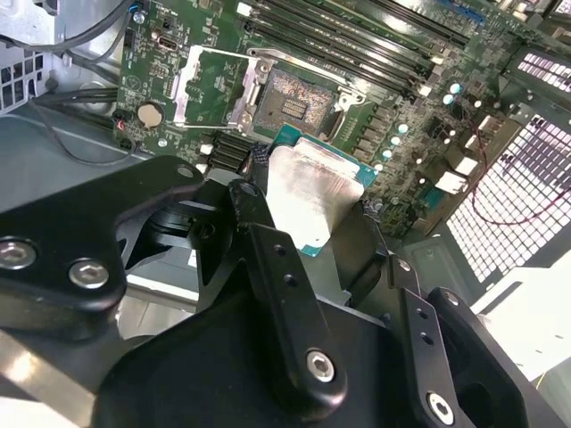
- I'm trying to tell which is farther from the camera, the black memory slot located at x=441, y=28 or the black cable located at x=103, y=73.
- The black cable.
